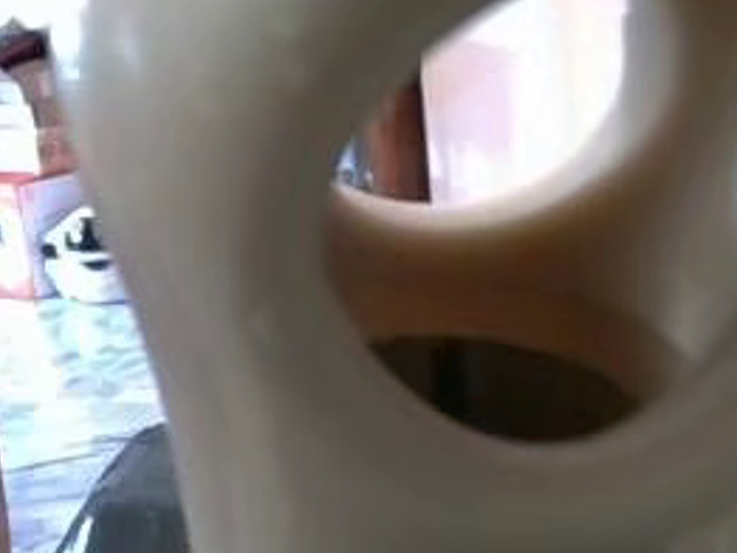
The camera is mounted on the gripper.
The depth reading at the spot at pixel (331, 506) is 7 cm.
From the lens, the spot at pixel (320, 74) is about 7 cm away.
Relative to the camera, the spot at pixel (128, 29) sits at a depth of 7 cm.
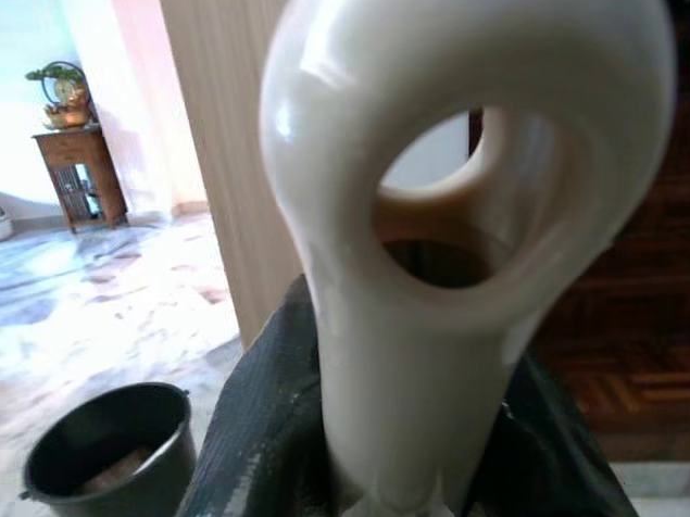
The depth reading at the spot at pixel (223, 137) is 101 cm.
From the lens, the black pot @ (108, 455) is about 85 cm away.
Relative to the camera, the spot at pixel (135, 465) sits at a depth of 85 cm.
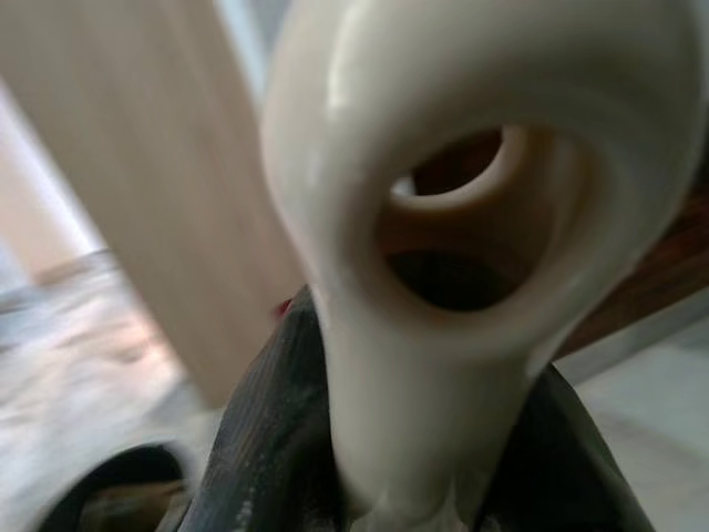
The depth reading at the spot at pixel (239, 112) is 92 cm.
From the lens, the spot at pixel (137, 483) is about 80 cm away.
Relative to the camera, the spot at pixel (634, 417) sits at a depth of 85 cm.
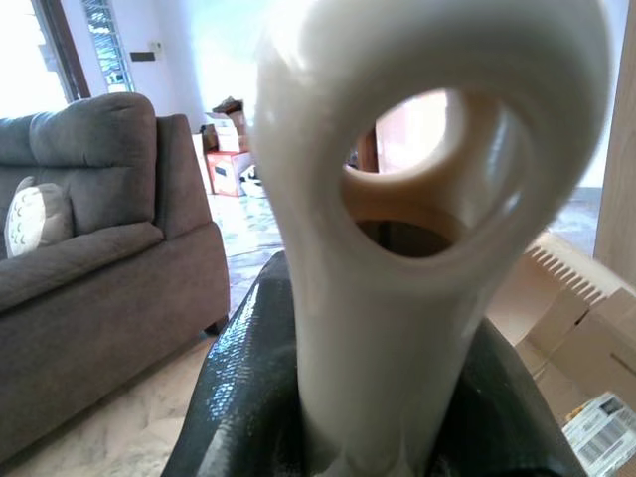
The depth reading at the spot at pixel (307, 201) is 6 cm.
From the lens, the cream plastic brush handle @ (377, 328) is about 7 cm away.
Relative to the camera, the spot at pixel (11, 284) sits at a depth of 82 cm.
